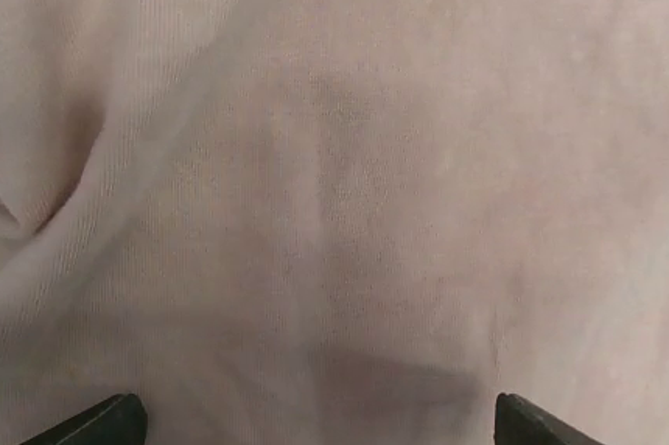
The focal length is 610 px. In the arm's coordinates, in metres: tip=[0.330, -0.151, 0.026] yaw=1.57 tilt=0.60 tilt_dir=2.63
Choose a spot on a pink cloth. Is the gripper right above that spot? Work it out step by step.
Pink cloth: at (336, 185)
Going straight down, the gripper lands at: (298, 378)
Offset right in the image ~ 0.010 m
Offset up in the image ~ 0.051 m
Image right, in the arm's axes = (cos(yaw), sin(yaw)) = (cos(1.57), sin(1.57)) = (0.001, 1.000)
Image up, in the arm's axes = (-sin(yaw), cos(yaw)) = (-1.000, 0.001)
Move = offset right * image right + offset up * image up = 0.010 * (0.001, 1.000) + 0.051 * (-1.000, 0.001) = (-0.051, 0.010) m
Target = tip + move = (0.330, -0.151) + (-0.051, 0.010) = (0.279, -0.141) m
Length of the move = sqrt((-0.051)**2 + 0.010**2) = 0.052 m
Lined up (within 0.02 m)? 0.052 >= 0.02, so no
